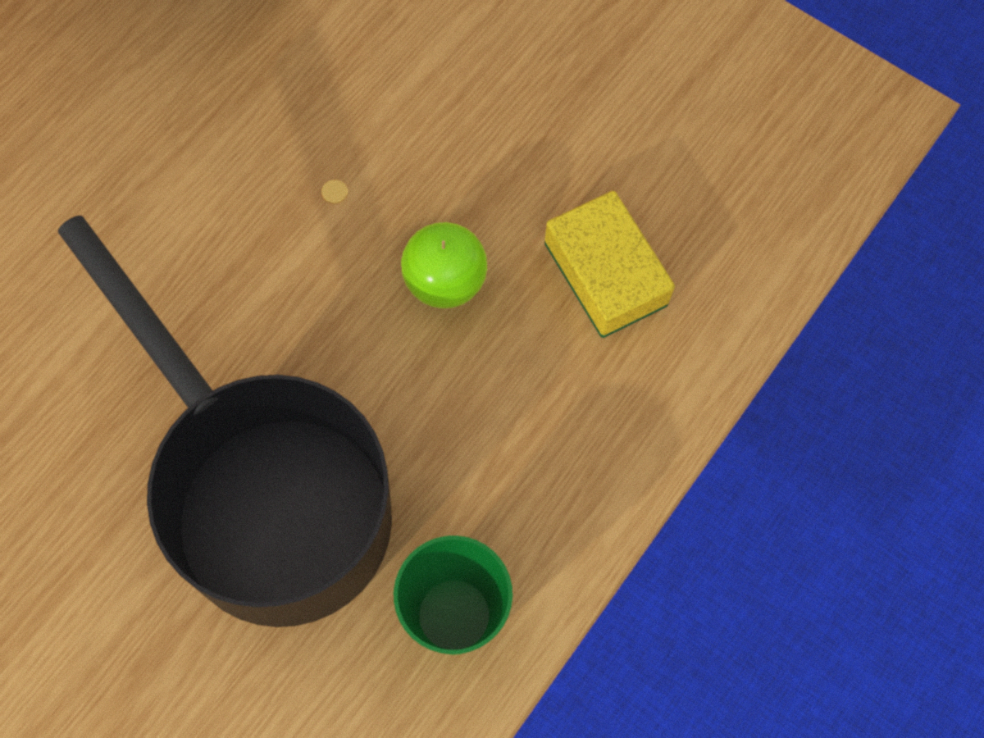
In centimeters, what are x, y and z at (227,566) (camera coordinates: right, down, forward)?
(-20.1, 15.0, 98.2)

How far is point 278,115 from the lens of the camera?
3.705 feet

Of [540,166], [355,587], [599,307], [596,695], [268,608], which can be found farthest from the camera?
[596,695]

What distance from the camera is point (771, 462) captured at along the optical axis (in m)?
1.829

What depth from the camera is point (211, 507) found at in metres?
0.998

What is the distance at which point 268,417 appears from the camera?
1.011 metres

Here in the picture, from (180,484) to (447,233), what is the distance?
0.283 metres

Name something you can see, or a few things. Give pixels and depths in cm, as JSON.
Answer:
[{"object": "coin", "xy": [334, 191], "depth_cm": 110.1}, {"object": "sponge", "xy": [608, 264], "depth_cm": 103.9}]

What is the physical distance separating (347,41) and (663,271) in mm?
364

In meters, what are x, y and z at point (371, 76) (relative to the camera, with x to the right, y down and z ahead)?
(-0.107, -0.260, 1.145)

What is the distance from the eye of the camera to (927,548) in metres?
1.789

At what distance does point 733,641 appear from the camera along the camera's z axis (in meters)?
1.738

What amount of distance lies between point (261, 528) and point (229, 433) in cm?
7.9

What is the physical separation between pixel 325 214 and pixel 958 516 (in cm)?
111.8

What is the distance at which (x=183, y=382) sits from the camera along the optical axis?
3.068ft

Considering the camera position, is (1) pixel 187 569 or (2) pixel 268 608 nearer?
(2) pixel 268 608

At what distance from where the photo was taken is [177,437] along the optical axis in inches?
36.94

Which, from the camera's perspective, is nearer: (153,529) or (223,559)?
(153,529)
